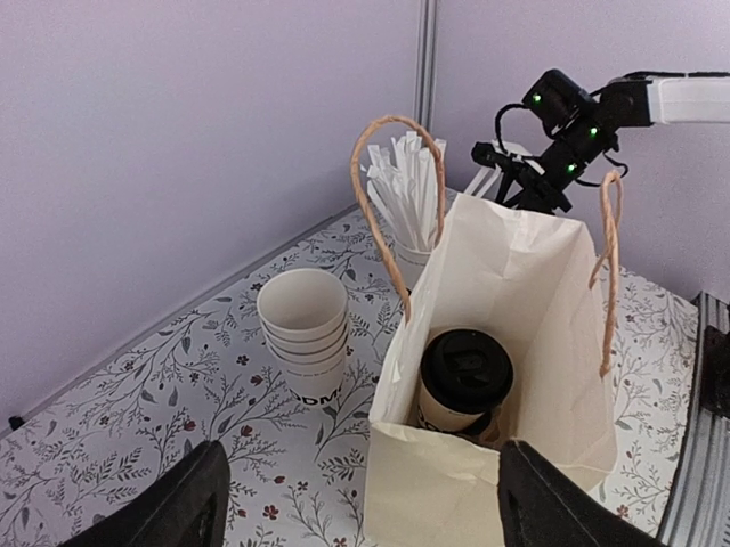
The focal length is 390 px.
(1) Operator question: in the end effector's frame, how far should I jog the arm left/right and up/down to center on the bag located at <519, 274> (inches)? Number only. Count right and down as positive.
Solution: +5.3, +2.2
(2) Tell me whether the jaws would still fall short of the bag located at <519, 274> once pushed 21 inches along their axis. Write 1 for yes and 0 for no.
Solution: 0
